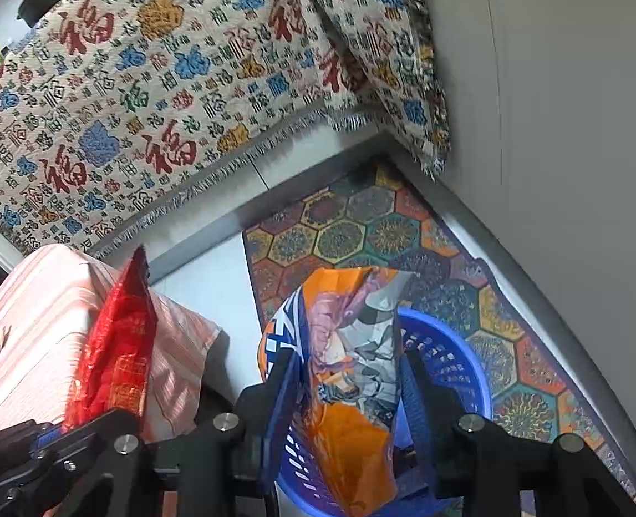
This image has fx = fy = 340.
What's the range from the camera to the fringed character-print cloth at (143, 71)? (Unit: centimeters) I'd say 54.9 centimeters.
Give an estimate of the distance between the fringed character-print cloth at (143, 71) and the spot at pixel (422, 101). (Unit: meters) Best guess: 0.540 meters.
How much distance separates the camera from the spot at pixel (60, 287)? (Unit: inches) Looks like 11.9 inches.
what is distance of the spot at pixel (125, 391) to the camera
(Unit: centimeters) It's roughly 11.7 centimeters from the lens.
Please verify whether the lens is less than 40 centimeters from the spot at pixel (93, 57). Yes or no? no
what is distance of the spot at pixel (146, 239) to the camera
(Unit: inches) Maybe 33.6 inches.
